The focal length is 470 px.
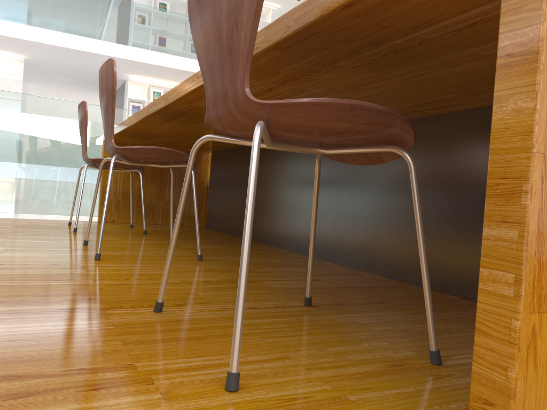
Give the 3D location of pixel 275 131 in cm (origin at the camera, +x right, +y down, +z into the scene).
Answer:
(0, -12, 77)

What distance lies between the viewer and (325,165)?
208cm

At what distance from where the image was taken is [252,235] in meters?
2.72

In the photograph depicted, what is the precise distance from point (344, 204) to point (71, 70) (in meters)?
8.28

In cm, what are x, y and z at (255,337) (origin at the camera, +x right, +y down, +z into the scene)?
(-3, 24, 85)

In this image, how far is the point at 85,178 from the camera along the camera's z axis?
10.6 ft

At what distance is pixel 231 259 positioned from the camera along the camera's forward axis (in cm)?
187

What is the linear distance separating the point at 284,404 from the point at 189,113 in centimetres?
144

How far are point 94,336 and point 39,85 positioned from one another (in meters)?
11.1

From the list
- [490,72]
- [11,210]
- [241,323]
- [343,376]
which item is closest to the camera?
[241,323]

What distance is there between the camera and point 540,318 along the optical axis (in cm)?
45

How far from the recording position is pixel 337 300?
1.23 metres

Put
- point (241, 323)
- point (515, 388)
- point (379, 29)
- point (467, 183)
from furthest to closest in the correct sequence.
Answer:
point (467, 183) > point (379, 29) > point (241, 323) > point (515, 388)

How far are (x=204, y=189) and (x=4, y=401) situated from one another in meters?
3.06

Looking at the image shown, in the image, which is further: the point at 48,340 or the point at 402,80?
the point at 402,80

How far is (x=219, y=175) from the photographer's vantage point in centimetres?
326

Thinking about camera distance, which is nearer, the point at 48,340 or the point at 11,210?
the point at 48,340

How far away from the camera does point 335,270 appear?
177cm

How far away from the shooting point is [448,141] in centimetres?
146

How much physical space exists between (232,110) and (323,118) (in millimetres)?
164

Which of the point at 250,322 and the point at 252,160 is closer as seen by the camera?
the point at 252,160

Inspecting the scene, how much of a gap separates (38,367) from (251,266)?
109 centimetres

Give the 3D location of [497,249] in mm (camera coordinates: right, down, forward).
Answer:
(219, 43, 464)
